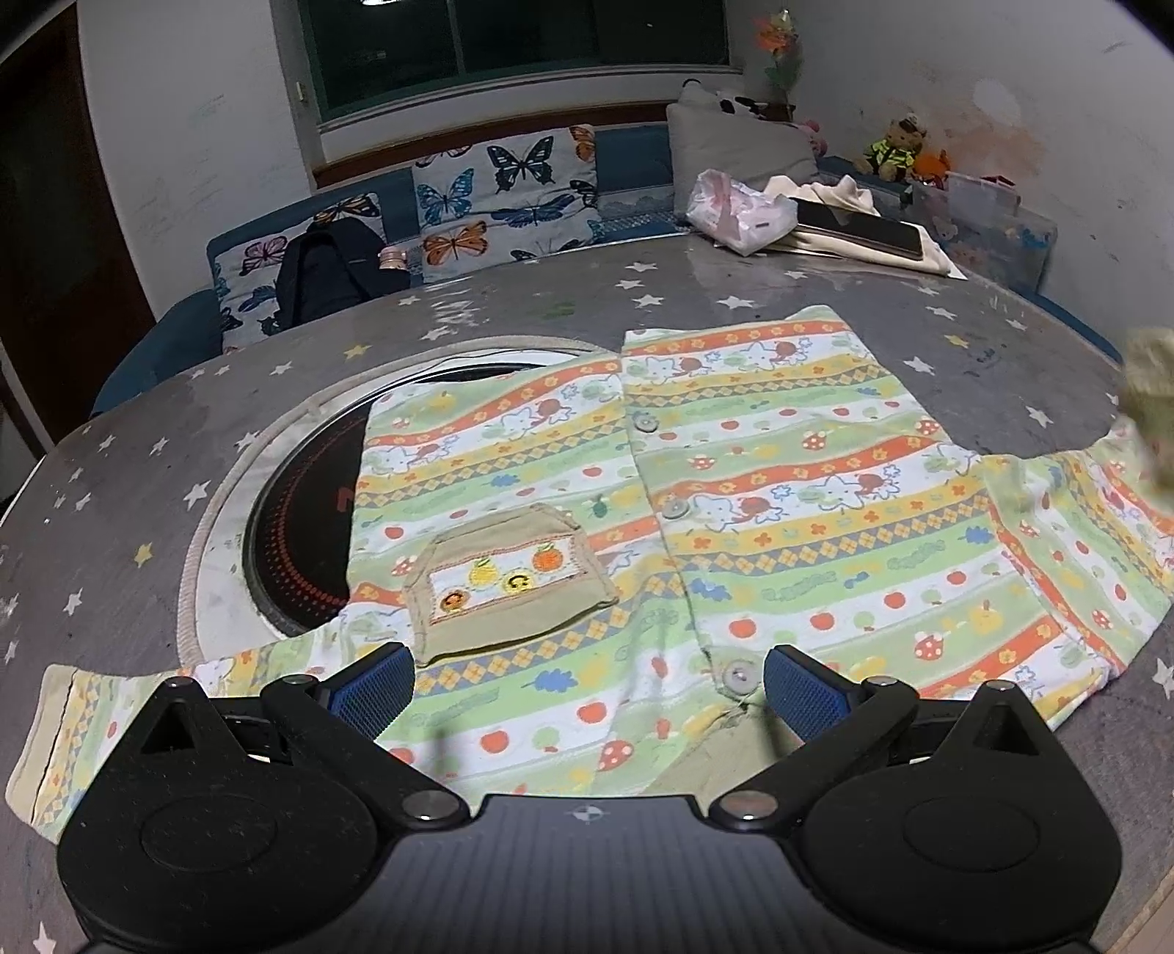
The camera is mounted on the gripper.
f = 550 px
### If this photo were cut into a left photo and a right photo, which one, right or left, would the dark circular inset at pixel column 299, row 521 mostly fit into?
left

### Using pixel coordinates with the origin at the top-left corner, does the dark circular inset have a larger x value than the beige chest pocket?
no

